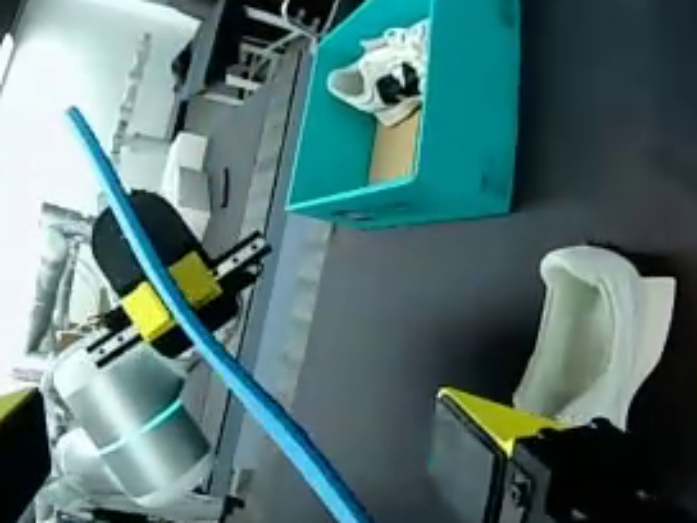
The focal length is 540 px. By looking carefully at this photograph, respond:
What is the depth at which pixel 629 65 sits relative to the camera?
459 mm

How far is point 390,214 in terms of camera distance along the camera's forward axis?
0.735 metres

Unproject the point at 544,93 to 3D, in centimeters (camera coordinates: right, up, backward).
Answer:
(23.2, 18.4, -57.1)

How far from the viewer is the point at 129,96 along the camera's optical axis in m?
3.836

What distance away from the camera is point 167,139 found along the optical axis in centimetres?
426.4

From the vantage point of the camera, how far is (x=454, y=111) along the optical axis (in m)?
0.558

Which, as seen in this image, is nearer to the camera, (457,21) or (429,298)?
(457,21)

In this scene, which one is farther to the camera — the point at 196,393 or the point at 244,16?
the point at 244,16

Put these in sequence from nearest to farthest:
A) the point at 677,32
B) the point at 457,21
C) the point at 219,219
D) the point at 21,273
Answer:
the point at 677,32 < the point at 457,21 < the point at 219,219 < the point at 21,273

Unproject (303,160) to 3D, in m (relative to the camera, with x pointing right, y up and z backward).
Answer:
(-0.072, 0.165, -0.866)

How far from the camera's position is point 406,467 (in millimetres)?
663

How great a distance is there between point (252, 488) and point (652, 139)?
3.307 feet

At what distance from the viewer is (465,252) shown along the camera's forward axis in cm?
66.2

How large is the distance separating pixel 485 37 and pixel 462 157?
0.516 ft

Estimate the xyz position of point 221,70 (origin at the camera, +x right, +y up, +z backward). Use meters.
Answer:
(-0.827, 1.279, -3.370)

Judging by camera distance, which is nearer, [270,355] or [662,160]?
[662,160]

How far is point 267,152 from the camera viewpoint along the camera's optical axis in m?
1.551

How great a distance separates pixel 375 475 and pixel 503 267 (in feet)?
1.124

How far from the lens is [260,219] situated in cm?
147.1

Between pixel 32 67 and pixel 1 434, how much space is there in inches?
203.54

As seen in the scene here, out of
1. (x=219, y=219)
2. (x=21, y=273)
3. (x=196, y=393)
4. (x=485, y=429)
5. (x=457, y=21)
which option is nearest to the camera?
(x=485, y=429)

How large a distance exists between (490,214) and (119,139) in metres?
3.859

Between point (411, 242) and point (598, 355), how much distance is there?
0.394 meters
